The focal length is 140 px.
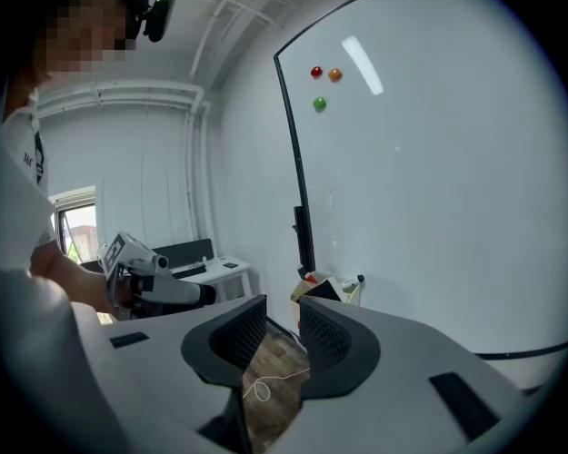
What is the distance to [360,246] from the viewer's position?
0.788 feet

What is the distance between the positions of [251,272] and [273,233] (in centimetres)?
63.1

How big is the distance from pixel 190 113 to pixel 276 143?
1.542m

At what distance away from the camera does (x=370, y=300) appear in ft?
0.758

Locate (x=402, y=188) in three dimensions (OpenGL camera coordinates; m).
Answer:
(0.186, 0.061, -0.172)

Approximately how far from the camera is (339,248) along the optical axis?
0.274 m

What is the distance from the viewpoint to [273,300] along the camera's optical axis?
3.917 feet

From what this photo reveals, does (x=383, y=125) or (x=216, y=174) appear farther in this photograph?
(x=216, y=174)

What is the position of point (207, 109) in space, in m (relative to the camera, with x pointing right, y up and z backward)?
(-1.030, 1.598, -1.369)

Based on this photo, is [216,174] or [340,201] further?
[216,174]

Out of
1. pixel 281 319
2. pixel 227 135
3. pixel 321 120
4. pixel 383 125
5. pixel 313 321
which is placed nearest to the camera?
pixel 313 321

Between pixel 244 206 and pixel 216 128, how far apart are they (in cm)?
135.3

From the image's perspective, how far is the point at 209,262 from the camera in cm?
130.1

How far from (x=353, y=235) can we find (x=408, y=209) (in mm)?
109

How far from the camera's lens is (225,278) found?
3.389 feet

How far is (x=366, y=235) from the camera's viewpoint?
0.228 m

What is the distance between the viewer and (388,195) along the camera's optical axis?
0.624 feet

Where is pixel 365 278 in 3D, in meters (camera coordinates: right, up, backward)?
(0.161, -0.101, -0.236)

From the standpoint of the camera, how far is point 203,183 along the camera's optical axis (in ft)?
4.782

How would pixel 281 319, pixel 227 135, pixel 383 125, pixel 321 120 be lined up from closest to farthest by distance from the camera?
pixel 383 125
pixel 321 120
pixel 281 319
pixel 227 135

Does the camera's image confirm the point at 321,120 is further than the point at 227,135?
No

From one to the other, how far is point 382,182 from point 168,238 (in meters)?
1.764

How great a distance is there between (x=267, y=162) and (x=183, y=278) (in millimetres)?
1160
